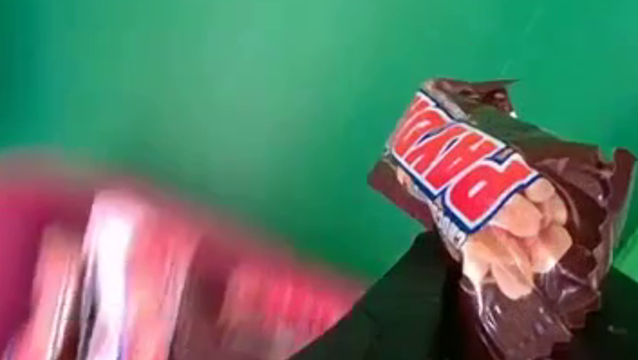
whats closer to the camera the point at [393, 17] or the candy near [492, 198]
The candy near [492, 198] sits closer.
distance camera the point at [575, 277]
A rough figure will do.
Depth: 7 cm.
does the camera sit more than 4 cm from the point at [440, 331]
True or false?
true
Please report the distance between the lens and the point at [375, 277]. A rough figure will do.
About 28 cm from the camera.
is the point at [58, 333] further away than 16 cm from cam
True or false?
true
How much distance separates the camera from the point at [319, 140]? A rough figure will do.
Depth: 27 cm.
